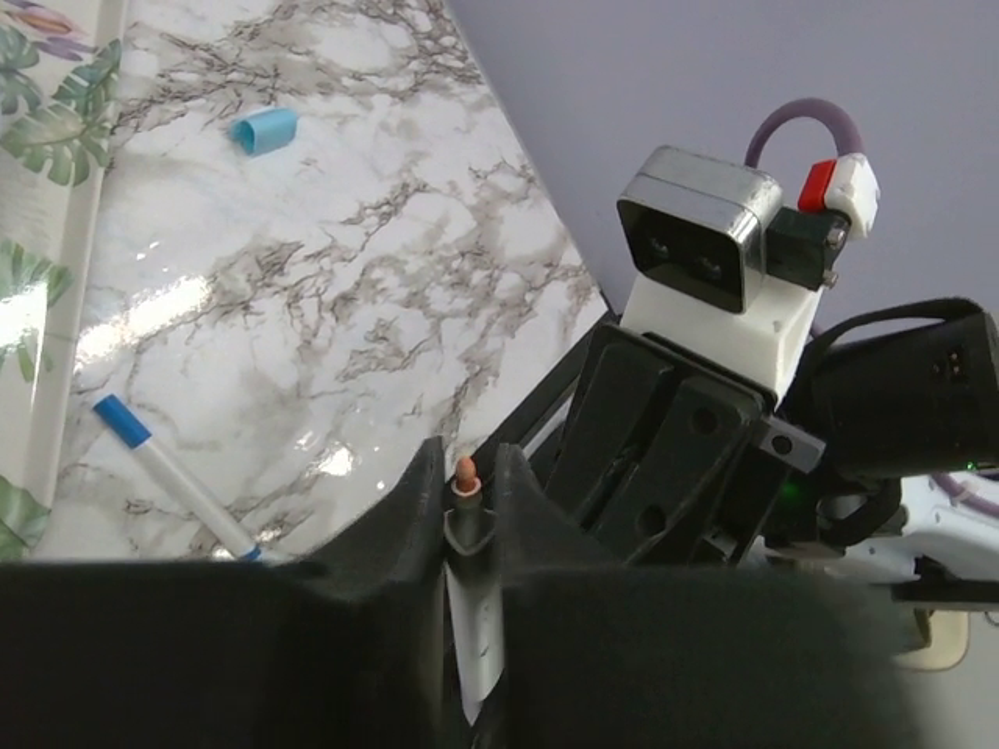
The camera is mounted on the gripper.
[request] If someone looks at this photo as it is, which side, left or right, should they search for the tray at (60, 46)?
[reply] left
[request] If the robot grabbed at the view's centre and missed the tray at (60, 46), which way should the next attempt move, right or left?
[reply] left
